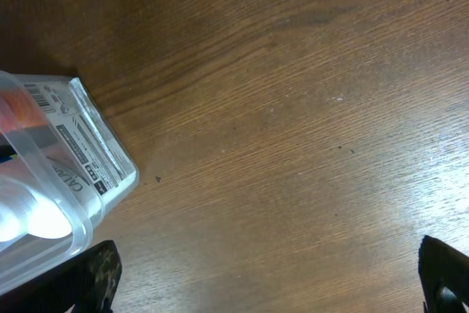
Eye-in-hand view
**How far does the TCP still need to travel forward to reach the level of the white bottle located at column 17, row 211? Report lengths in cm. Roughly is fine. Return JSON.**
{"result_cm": 6}

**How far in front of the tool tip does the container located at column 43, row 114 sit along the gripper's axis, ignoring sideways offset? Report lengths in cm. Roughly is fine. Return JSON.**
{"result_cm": 11}

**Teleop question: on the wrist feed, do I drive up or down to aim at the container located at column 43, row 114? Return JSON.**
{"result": "up"}

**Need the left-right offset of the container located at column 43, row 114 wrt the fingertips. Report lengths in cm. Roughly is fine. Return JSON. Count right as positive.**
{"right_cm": -14}

